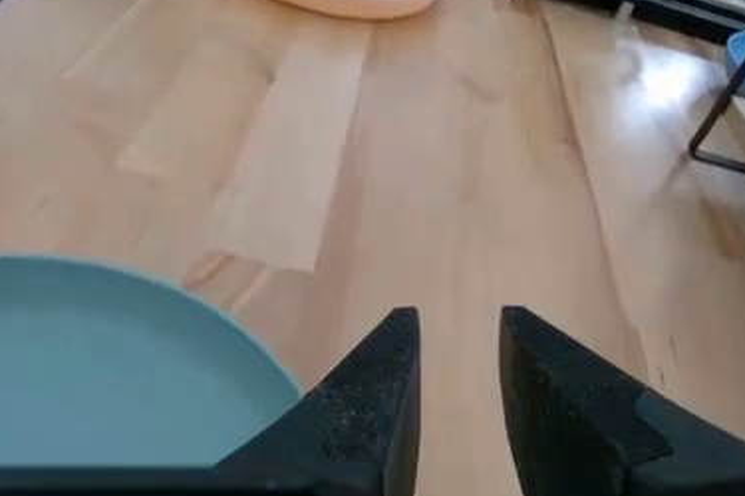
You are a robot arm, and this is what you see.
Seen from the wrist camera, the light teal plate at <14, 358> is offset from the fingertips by 13.0 cm left.
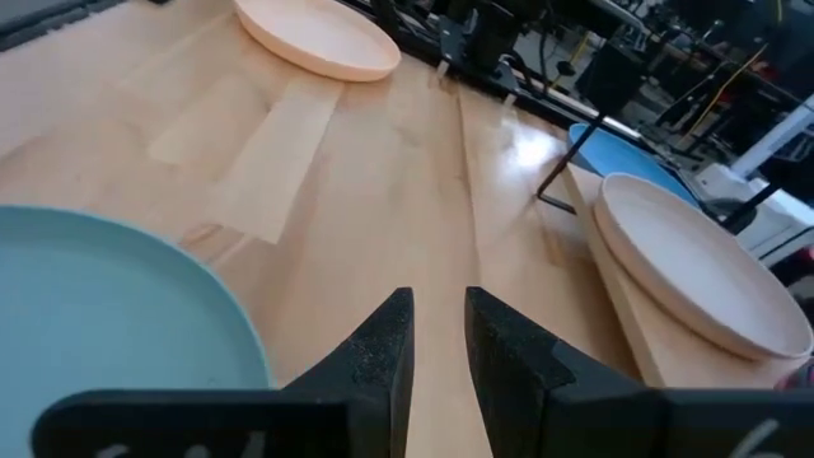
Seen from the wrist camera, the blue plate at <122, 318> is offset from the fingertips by 13.1 cm left.
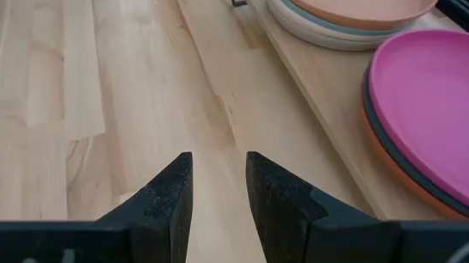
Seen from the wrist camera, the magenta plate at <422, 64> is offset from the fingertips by 21.7 cm right.
